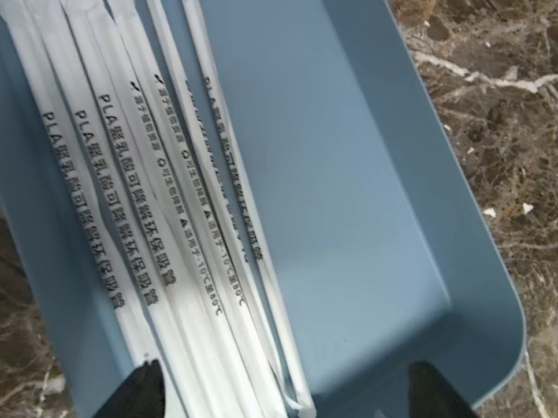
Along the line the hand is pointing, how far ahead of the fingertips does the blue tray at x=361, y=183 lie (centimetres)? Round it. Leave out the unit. 13
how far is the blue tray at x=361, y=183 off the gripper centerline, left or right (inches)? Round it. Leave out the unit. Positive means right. 2
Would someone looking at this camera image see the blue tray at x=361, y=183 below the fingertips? no
